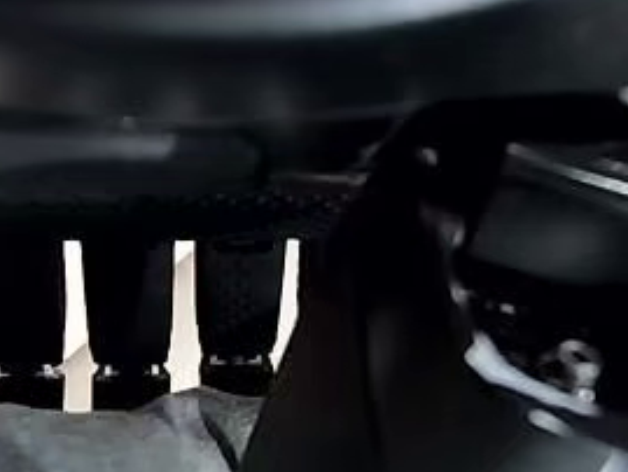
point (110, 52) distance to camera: 6cm
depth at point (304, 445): 7cm
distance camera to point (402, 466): 6cm
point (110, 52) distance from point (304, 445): 4cm
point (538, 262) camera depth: 7cm
